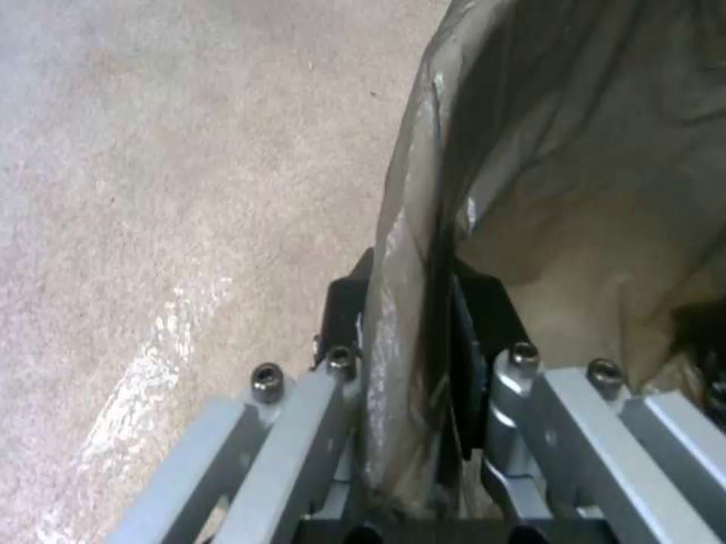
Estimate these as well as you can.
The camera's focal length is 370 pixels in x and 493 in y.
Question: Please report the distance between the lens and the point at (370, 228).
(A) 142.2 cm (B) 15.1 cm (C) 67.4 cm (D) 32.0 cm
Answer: (D)

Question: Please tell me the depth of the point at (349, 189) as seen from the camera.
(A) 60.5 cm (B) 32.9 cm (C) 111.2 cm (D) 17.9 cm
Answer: (B)

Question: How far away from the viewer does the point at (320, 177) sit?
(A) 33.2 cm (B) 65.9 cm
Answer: (A)

